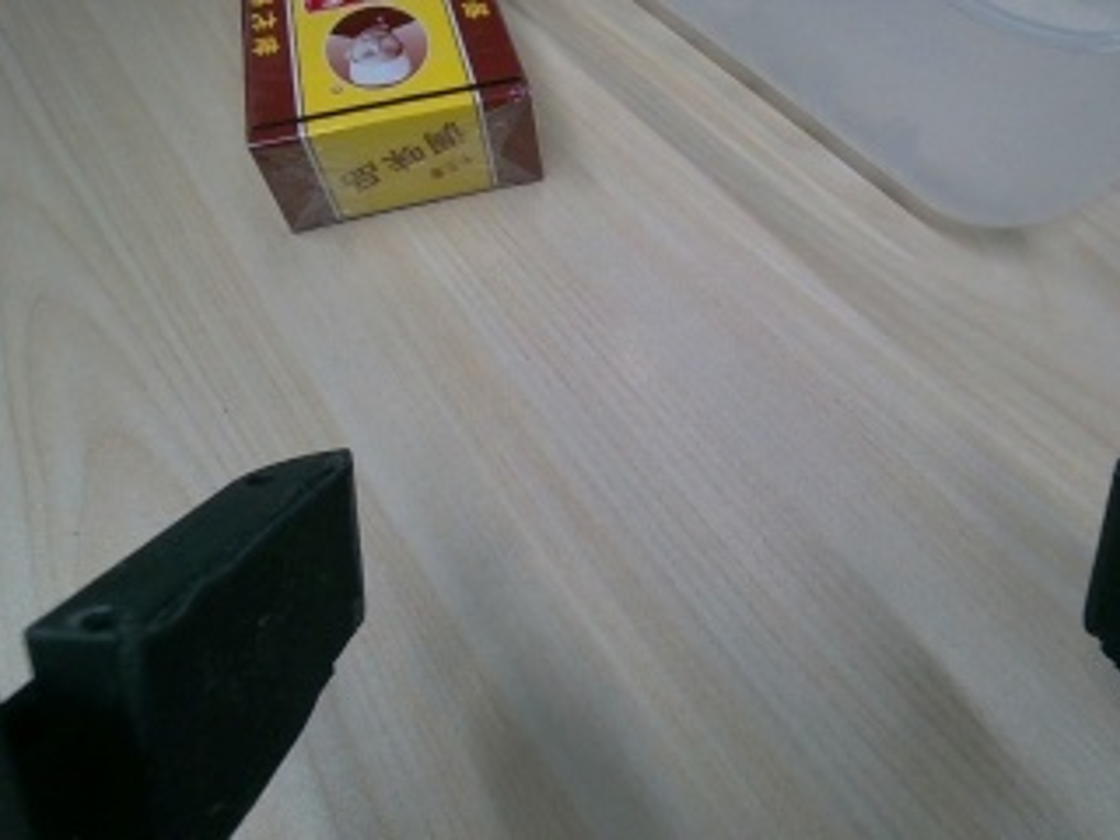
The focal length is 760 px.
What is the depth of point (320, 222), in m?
0.17
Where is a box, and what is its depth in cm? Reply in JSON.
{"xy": [386, 85], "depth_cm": 16.1}
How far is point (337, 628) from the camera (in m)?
0.08
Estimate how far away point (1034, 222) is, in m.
0.16
